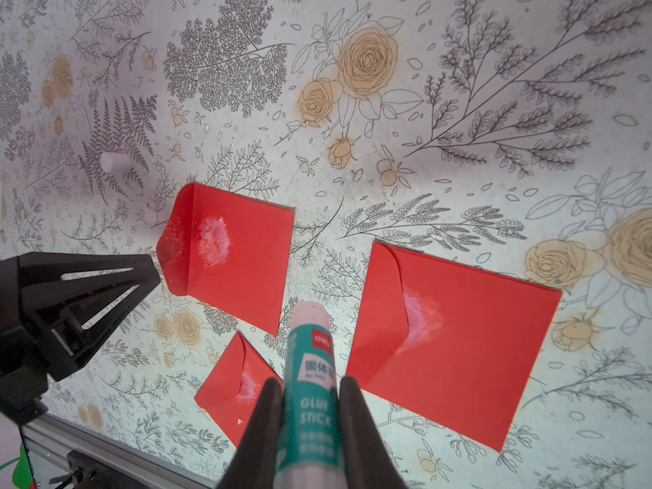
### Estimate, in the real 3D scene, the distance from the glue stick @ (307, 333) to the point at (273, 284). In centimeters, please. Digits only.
15.0

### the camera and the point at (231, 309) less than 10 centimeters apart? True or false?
false

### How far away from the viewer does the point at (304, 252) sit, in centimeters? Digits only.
22.1

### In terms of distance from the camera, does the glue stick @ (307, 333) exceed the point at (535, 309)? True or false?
false

